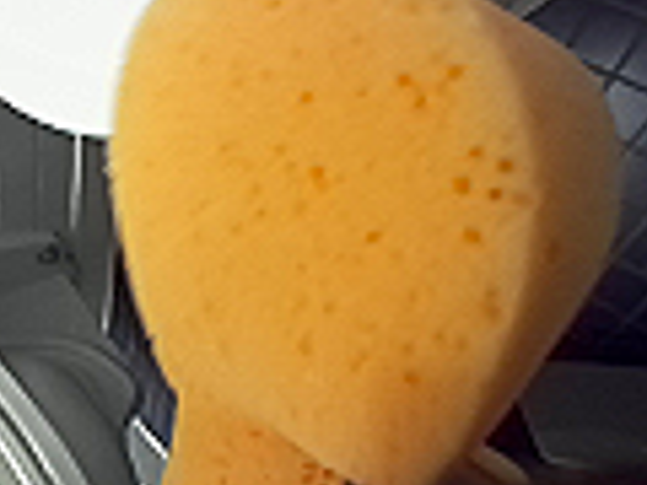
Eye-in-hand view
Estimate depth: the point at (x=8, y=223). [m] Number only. 0.922
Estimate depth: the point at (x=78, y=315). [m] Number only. 1.007
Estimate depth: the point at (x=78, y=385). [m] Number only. 0.840
